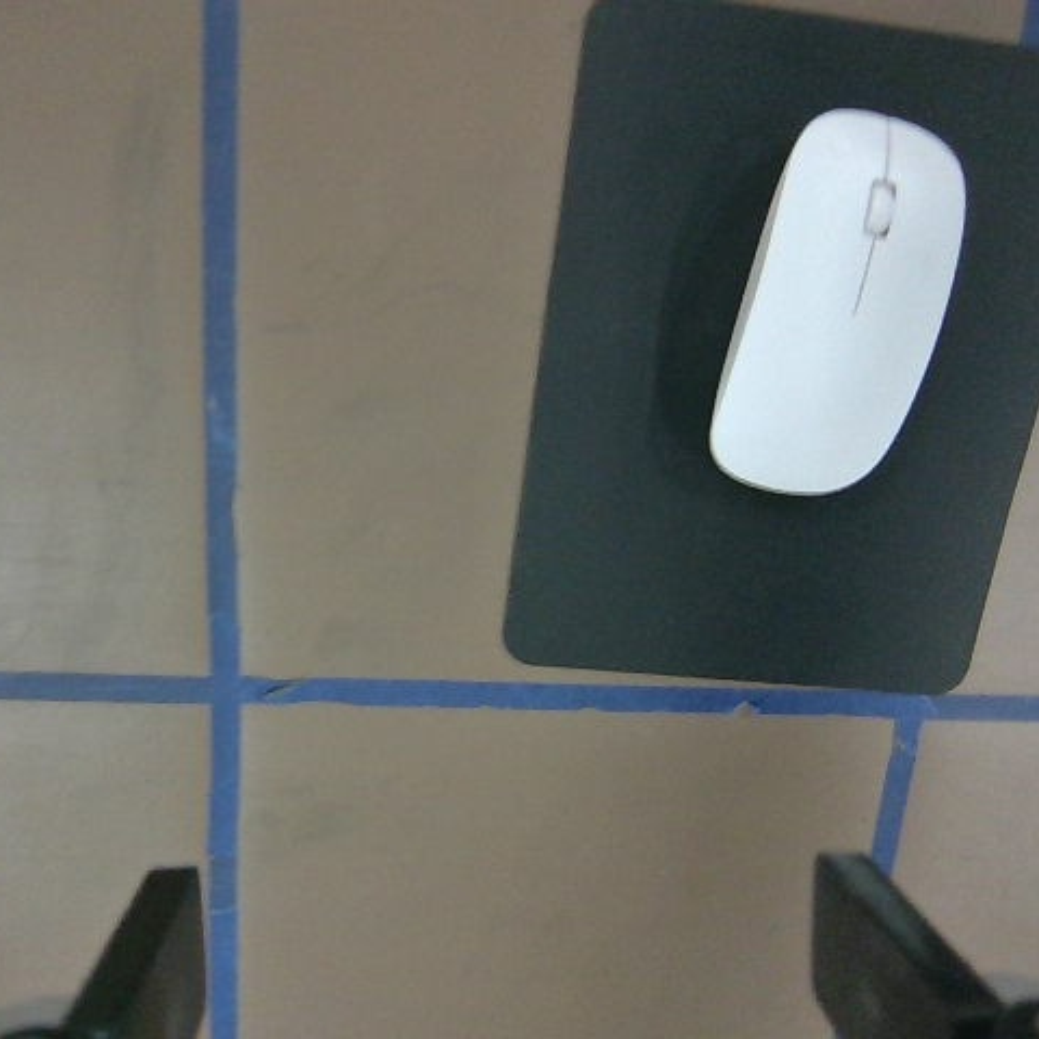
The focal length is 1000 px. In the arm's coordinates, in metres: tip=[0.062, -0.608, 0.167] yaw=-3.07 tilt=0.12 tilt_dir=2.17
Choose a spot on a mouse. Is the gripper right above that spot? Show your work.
Mouse: pixel (851, 275)
Where the gripper would land: (433, 596)
Offset right in the image: about 0.123 m
Offset up in the image: about 0.100 m
Image right, in the arm's axes = (cos(yaw), sin(yaw)) = (cos(-3.07), sin(-3.07)) = (-0.997, -0.072)
Image up, in the arm's axes = (-sin(yaw), cos(yaw)) = (0.072, -0.997)
Move = offset right * image right + offset up * image up = 0.123 * (-0.997, -0.072) + 0.100 * (0.072, -0.997) = (-0.115, -0.109) m
Goal = tip + move = (0.062, -0.608) + (-0.115, -0.109) = (-0.053, -0.717) m
Length of the move = sqrt((-0.115)^2 + (-0.109)^2) = 0.158 m
Lined up (within 0.02 m)? 0.158 >= 0.02, so no
